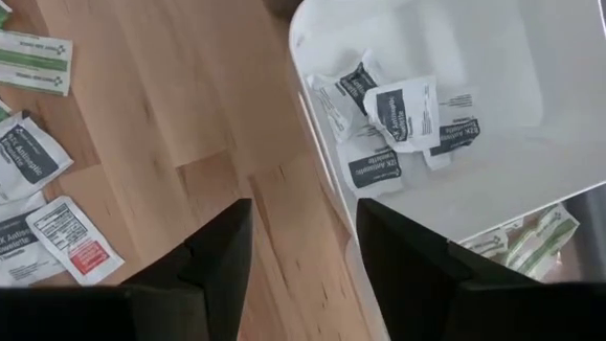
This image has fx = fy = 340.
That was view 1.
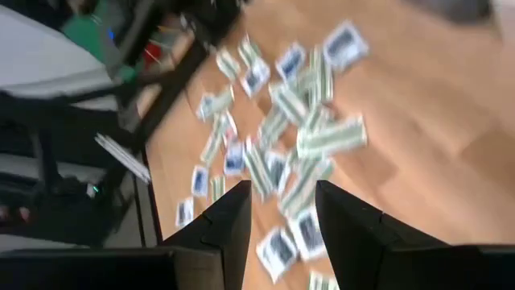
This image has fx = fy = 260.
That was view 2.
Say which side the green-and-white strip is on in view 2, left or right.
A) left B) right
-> B) right
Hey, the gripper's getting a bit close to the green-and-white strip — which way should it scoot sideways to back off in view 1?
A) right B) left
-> A) right
